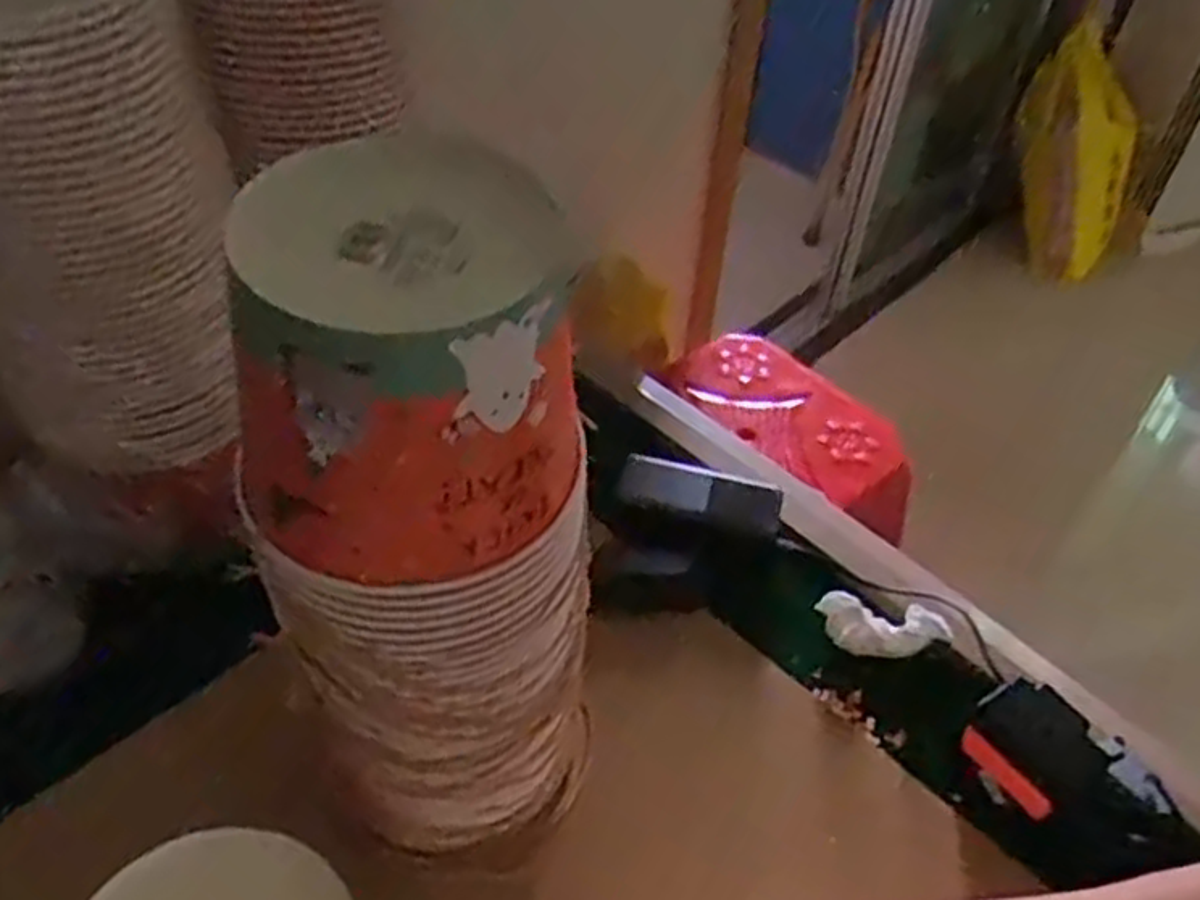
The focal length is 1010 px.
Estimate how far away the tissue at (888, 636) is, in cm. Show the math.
Edge pixels: (816, 612), (953, 636)
True span ≈ 10.0 cm
Span in pixels = sqrt((953 - 816)^2 + (636 - 612)^2) = 139 px
Distance from the camera = focal length * true span / span in pixels = 1010 * 10.0 / 139 = 72.7 cm
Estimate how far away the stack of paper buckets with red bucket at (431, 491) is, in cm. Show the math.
Edge pixels: (399, 134), (427, 854)
True span ≈ 33.8 cm
Span in pixels = sqrt((427 - 399)^2 + (854 - 134)^2) = 721 px
Distance from the camera = focal length * true span / span in pixels = 1010 * 33.8 / 721 = 47.3 cm
